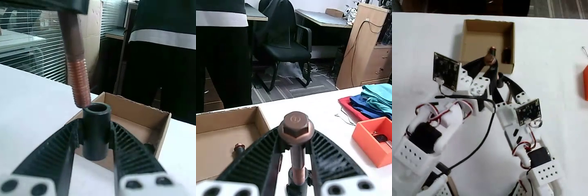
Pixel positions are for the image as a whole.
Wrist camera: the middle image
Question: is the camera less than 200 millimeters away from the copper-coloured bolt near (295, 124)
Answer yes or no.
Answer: Yes

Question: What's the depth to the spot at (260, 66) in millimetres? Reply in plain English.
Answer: Around 2012 millimeters.

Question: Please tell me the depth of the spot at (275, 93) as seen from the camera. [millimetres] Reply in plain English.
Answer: Roughly 1746 millimeters from the viewpoint.

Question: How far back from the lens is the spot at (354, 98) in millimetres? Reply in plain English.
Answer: Roughly 579 millimeters from the viewpoint.

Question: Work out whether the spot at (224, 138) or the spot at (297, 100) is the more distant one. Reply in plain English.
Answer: I'd go with the spot at (297, 100).

